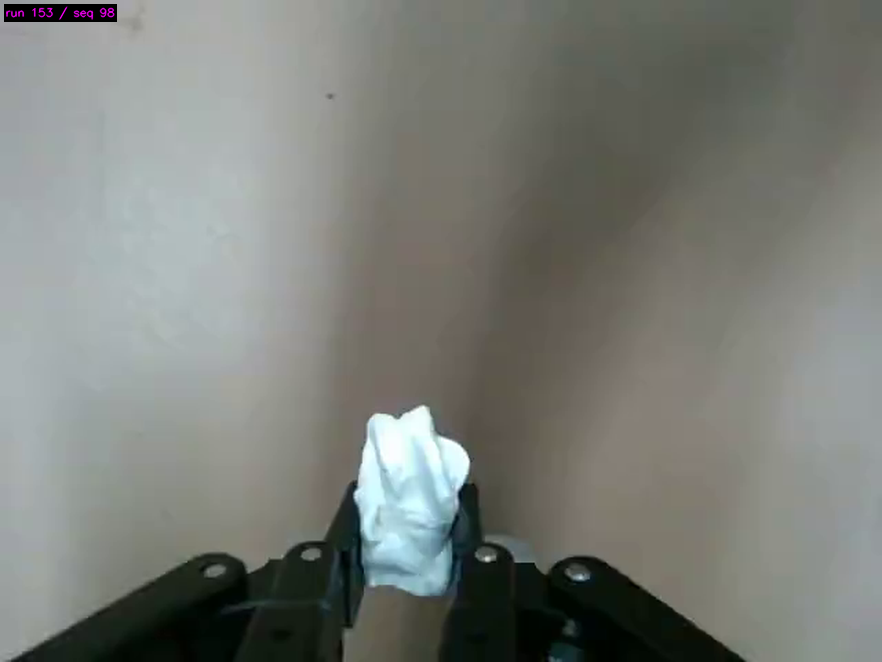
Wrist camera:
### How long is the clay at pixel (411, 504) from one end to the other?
Estimated 48 mm.

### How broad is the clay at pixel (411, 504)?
Just about 27 mm.

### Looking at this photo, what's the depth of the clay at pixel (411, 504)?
Estimated at 139 mm.

